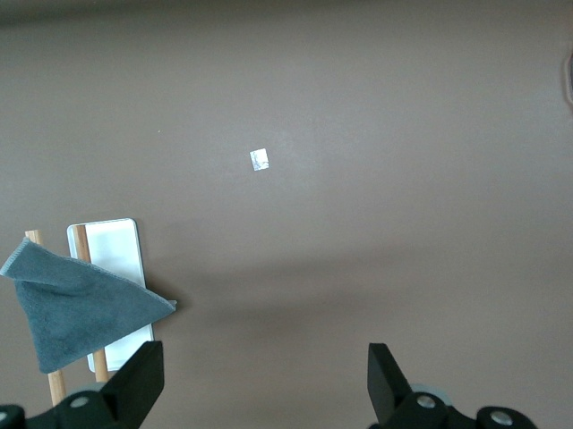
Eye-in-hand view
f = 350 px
Q: If the gripper were to line up with the cloth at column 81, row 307, would it shift left or right?
A: The cloth? left.
Q: Estimate the camera's range to the cloth. A rough figure will do.
A: It's roughly 17 in from the lens.
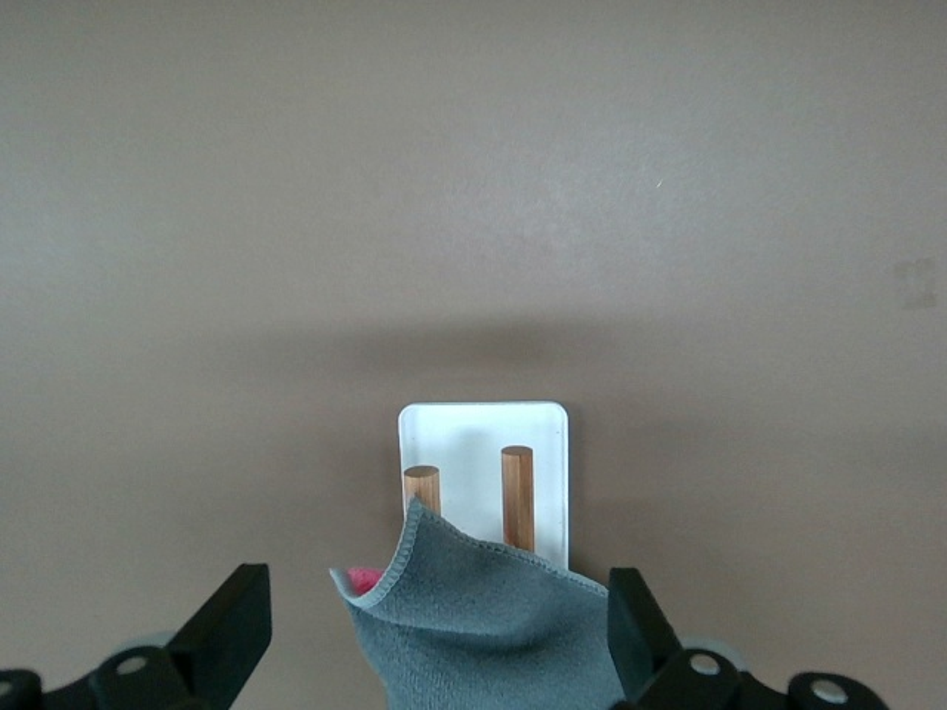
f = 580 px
Q: Estimate the camera's range to the cloth at column 471, row 624. A rough figure will do.
A: It's roughly 9 in from the lens.
